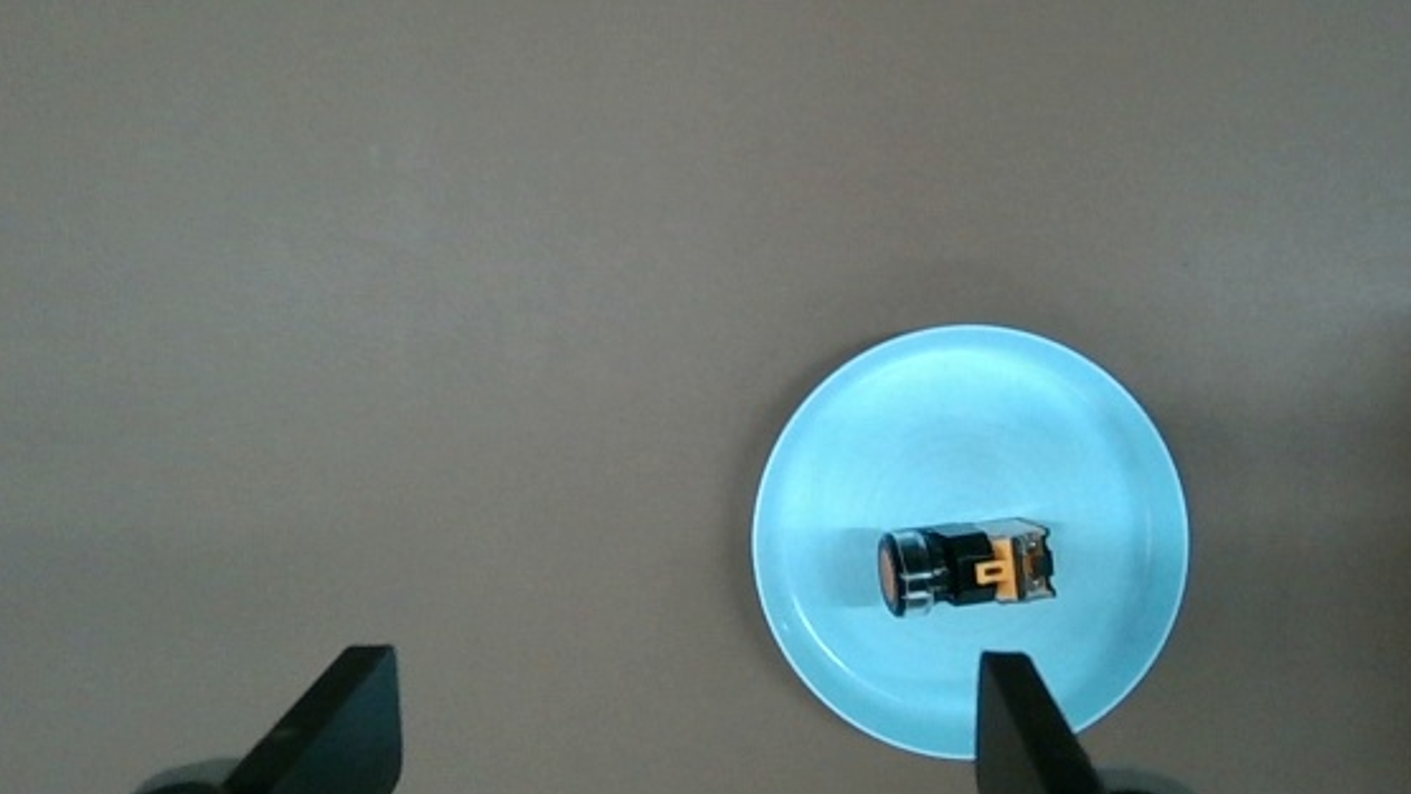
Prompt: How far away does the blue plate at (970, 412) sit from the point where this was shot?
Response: 17.1 in from the camera.

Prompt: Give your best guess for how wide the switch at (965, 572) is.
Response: 1.2 in or so.

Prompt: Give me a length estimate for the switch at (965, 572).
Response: 2.7 in end to end.

